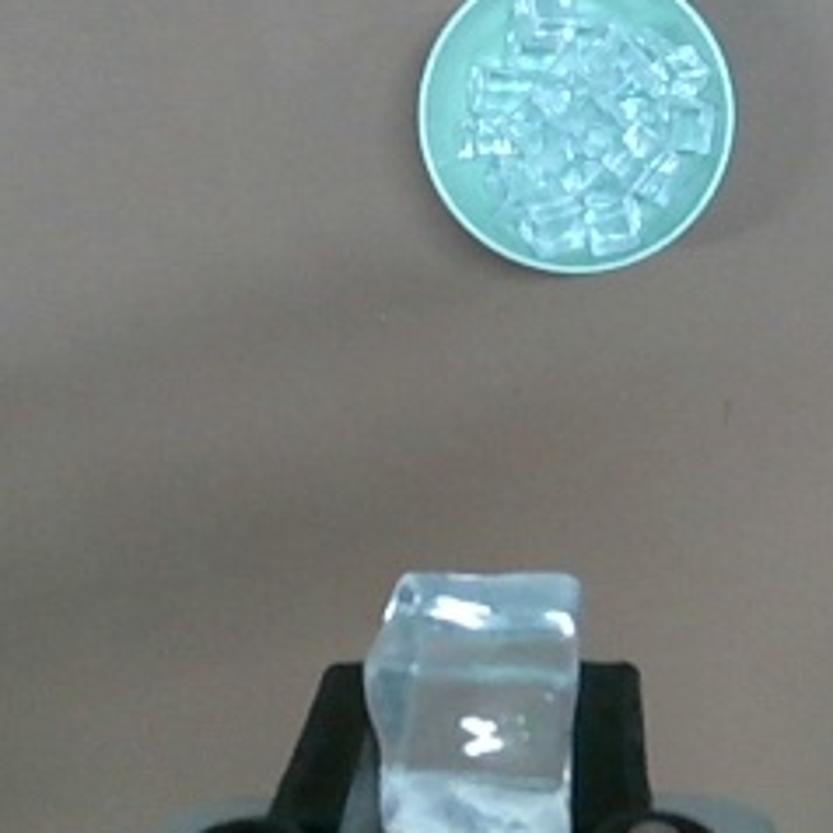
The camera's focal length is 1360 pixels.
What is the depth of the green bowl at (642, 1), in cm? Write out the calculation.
Physical size ≈ 13.5 cm
Opposite edges: (418, 113), (733, 113)
Size in the image = 733 - 418 = 315 px
Distance = focal length · physical size / size in the image = 1360 · 13.5 / 315 = 58.3 cm
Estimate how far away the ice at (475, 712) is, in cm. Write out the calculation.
Physical size ≈ 2.2 cm
Opposite edges: (369, 712), (572, 712)
Size in the image = 572 - 369 = 203 px
Distance = focal length · physical size / size in the image = 1360 · 2.2 / 203 = 14.7 cm
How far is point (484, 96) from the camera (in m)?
0.597
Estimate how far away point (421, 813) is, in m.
0.149
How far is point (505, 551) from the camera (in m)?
0.663
